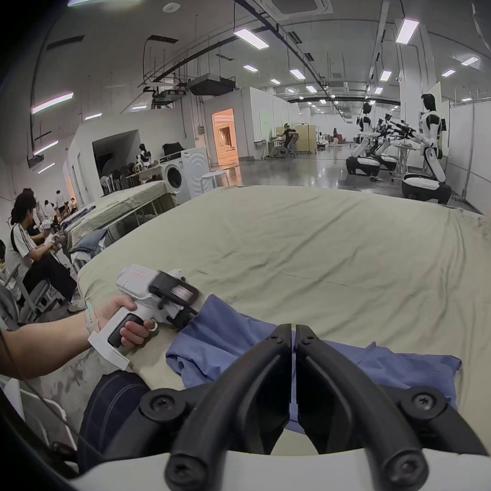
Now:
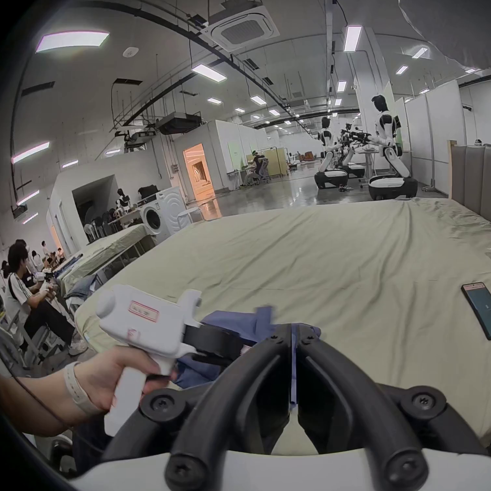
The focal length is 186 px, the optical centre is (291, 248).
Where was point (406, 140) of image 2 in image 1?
[445, 144]
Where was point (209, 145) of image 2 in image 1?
[240, 111]
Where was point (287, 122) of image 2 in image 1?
[322, 101]
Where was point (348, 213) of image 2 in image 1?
[397, 209]
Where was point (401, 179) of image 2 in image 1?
[437, 183]
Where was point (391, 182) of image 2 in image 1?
[426, 183]
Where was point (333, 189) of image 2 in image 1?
[363, 176]
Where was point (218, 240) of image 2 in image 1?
[255, 211]
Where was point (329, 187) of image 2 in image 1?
[359, 174]
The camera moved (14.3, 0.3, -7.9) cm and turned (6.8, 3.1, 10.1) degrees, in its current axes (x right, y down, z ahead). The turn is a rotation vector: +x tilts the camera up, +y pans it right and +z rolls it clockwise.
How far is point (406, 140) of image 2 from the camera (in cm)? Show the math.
Same point in image 1: (445, 144)
Lens distortion: too large to triangulate
Depth ≈ 322.3 cm
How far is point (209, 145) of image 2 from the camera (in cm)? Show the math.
Same point in image 1: (240, 111)
Lens distortion: too large to triangulate
Depth ≈ 639.2 cm
